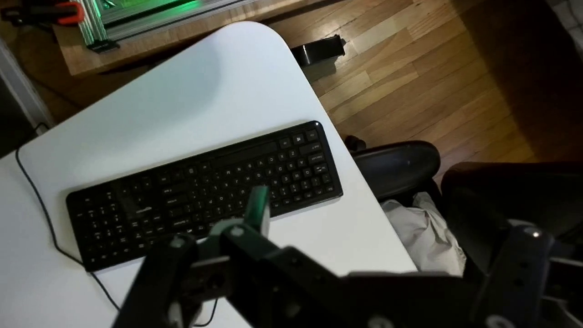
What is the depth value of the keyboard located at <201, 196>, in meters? 0.564 m, roughly.
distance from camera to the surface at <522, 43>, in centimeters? It's 138.0 cm away.
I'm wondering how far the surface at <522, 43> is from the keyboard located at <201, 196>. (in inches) 58.2 in or so.
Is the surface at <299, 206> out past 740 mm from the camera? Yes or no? No
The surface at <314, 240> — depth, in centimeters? Roughly 59.2 cm from the viewpoint.
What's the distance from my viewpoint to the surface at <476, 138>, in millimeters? Roughly 1400 mm from the viewpoint.
